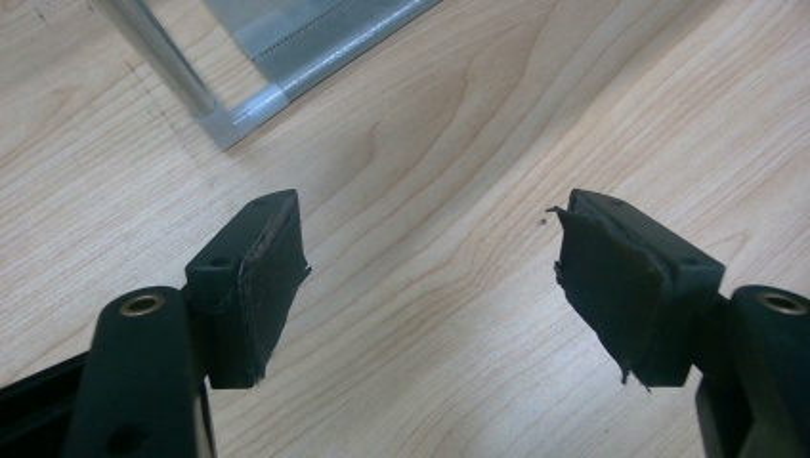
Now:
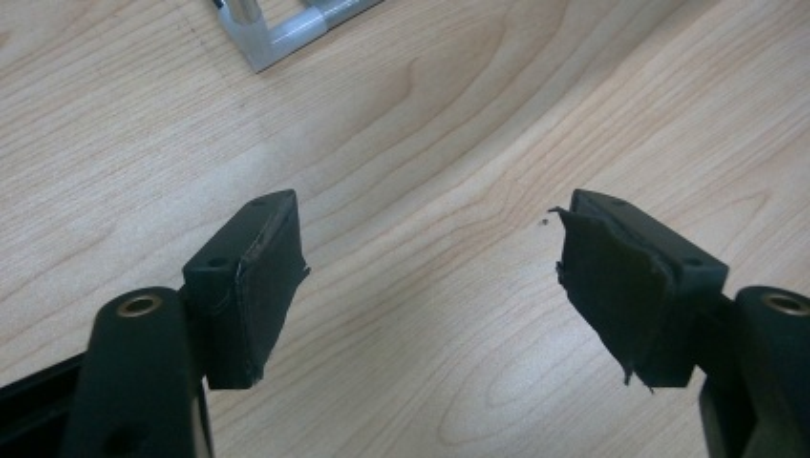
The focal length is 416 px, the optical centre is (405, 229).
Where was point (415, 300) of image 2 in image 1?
[384, 369]
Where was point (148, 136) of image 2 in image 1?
[123, 222]
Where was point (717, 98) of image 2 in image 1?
[690, 136]
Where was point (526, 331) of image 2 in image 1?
[497, 394]
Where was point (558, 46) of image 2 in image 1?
[522, 96]
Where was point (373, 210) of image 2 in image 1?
[340, 281]
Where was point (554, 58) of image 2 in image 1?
[518, 109]
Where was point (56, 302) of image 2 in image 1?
hidden
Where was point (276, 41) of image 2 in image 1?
[237, 121]
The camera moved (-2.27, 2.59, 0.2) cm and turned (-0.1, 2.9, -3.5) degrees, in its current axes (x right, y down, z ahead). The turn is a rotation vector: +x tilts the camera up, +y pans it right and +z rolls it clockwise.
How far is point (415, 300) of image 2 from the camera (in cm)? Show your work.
In image 1: (384, 369)
Lens distortion: small
Without the rotation = (384, 369) rotated by (0.1, -2.9, 3.5) degrees = (354, 367)
Disparity in y = 367 - 300 = 67 px
Pixels from centre = 367 - 229 = 138 px
Depth = (focal length × move down - pixels from centre × move ahead) / disparity = (416 × 2.59 - 138 × 0.2) / 67 = (1077.44 - 27.6) / 67 = 1049.84 / 67 = 15.7 cm
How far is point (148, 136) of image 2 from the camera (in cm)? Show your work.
In image 1: (123, 222)
Lens distortion: small
Without the rotation = (123, 222) rotated by (0.1, -2.9, 3.5) degrees = (92, 203)
Disparity in y = 203 - 136 = 67 px
Pixels from centre = 203 - 229 = -26 px
Depth = (focal length × move down - pixels from centre × move ahead) / disparity = (416 × 2.59 - (-26) × 0.2) / 67 = (1077.44 - (-5.2)) / 67 = 1082.64 / 67 = 16.2 cm
